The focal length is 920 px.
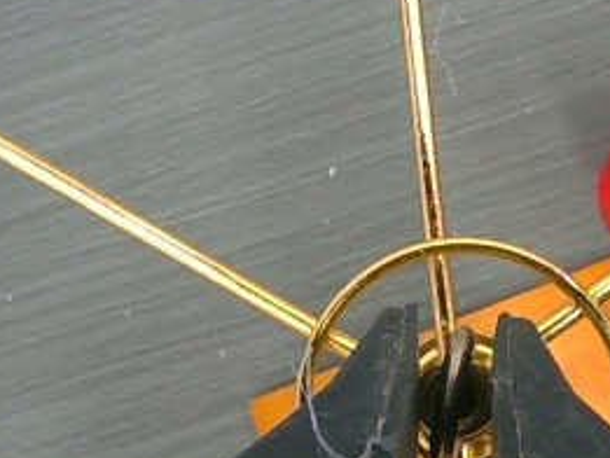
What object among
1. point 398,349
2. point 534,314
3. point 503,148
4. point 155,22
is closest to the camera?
point 398,349

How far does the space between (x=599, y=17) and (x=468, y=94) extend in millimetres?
87

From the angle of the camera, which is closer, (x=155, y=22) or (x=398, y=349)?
(x=398, y=349)

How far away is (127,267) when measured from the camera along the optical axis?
51.3cm

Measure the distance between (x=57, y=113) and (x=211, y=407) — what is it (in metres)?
0.189

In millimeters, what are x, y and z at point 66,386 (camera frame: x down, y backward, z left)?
(82, -505, 122)

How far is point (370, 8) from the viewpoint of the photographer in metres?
0.521

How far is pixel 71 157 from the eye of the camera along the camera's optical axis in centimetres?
53.4

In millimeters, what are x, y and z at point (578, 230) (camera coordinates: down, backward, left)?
(1, -470, -145)

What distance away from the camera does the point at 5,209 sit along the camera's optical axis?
1.752ft

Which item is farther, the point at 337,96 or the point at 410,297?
the point at 337,96

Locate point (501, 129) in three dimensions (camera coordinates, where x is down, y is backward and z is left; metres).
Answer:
(-0.054, -0.491, -0.107)

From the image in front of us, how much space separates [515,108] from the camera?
49.2cm

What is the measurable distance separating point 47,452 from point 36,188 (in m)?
0.143

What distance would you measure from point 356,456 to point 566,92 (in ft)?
1.425

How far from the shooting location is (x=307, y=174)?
506 mm

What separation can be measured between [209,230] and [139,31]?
126 mm

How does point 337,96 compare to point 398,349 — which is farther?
point 337,96

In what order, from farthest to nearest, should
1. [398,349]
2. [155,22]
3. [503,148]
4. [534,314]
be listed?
[155,22] → [503,148] → [534,314] → [398,349]

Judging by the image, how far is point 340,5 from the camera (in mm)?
525

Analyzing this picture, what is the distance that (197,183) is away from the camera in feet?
1.694

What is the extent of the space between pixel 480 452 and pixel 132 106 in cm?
42.7

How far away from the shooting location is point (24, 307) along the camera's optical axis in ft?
1.702
